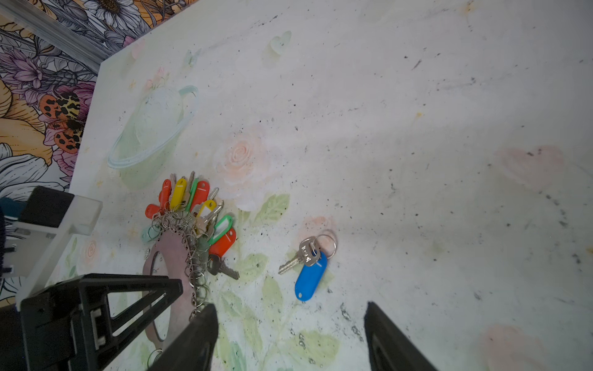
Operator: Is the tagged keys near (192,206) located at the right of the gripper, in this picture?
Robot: No
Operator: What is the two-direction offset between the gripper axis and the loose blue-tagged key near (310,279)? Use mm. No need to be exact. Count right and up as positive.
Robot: (22, -71)
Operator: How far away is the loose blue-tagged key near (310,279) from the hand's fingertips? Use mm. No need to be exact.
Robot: 113
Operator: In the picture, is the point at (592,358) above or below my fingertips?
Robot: Below
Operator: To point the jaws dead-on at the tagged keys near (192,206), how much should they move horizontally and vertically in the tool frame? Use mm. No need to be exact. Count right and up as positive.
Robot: (-138, -59)
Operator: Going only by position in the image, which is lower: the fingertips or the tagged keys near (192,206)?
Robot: The fingertips
